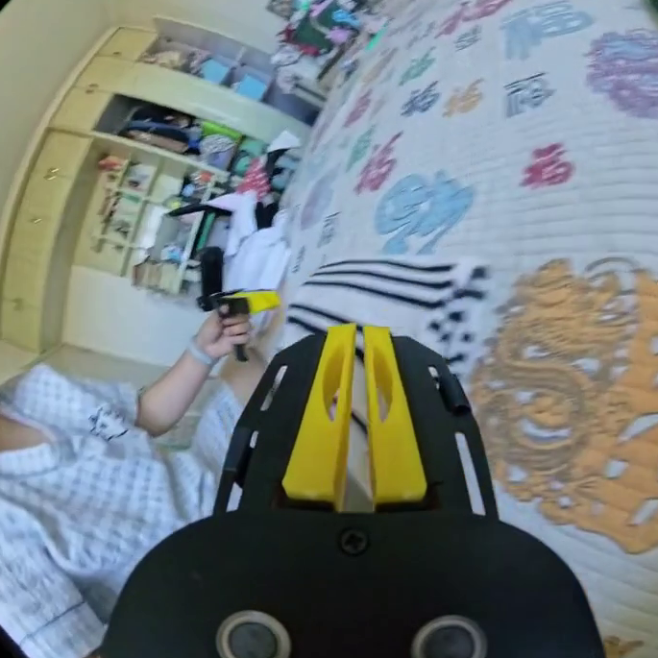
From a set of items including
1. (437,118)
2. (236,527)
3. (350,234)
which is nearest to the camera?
(236,527)

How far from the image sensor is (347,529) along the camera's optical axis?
0.04 metres

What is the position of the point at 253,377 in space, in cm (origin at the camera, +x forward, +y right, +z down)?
(66.7, -19.5, 12.2)

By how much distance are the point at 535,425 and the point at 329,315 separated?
0.29m

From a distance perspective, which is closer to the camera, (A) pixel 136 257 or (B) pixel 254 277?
(B) pixel 254 277

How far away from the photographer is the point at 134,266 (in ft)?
6.99

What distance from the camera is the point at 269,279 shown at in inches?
26.89

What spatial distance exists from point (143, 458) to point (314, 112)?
323.3cm

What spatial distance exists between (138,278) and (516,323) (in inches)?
109.71

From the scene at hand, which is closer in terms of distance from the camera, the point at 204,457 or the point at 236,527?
the point at 236,527

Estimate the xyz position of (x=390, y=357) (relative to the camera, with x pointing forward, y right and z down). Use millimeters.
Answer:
(97, 23, 11)

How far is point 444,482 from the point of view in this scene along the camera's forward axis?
0.06 meters

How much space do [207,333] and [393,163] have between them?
0.44 metres

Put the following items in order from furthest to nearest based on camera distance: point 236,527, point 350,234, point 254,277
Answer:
point 254,277
point 350,234
point 236,527

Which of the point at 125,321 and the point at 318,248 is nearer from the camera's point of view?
the point at 318,248

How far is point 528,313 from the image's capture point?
0.508ft

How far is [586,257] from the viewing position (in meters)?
0.12

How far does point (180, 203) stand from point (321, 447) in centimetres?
304.6

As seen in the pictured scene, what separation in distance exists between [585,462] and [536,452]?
34 mm

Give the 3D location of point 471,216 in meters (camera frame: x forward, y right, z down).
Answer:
(0.217, 0.131, -0.107)

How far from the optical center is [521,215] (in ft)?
0.56

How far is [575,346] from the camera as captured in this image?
0.12 meters

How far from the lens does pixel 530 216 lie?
16.3cm
